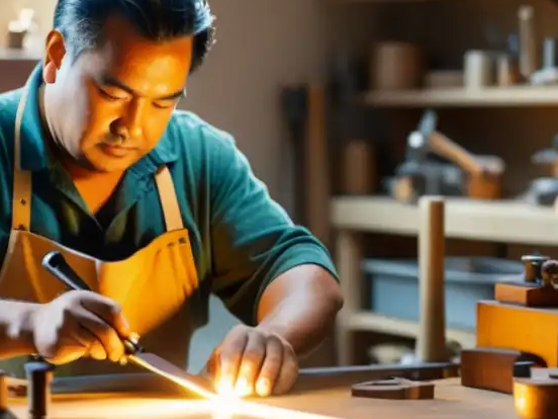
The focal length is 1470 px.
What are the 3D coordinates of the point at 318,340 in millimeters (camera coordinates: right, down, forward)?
(76, 250, 2824)

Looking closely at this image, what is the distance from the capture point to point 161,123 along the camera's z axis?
2.80 m

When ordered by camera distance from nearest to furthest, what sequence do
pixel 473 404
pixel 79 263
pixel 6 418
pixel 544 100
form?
pixel 6 418, pixel 473 404, pixel 79 263, pixel 544 100

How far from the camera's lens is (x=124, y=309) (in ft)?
9.55

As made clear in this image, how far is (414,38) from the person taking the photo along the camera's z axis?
20.1 feet

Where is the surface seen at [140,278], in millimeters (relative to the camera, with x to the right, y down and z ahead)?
(-281, 140, 2956)

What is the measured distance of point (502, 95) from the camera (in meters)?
5.15

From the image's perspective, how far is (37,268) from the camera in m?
2.86

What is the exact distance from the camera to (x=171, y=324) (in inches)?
121

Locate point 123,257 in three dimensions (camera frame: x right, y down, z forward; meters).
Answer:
(-0.32, 0.10, 2.98)

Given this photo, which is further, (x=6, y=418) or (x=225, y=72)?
(x=225, y=72)

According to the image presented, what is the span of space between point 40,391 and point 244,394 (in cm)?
49

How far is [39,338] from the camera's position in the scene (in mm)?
2360

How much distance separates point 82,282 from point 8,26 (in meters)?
3.07

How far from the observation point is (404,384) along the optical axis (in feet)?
8.30

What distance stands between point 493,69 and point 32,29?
68.8 inches

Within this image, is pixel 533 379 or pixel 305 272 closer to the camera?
pixel 533 379

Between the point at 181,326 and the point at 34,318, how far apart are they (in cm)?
73

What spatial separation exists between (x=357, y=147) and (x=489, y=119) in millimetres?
547

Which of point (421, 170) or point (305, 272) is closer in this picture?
point (305, 272)

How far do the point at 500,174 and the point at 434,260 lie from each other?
2148 millimetres

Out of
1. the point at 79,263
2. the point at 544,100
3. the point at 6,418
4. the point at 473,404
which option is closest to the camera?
the point at 6,418

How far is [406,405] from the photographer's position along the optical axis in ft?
7.95
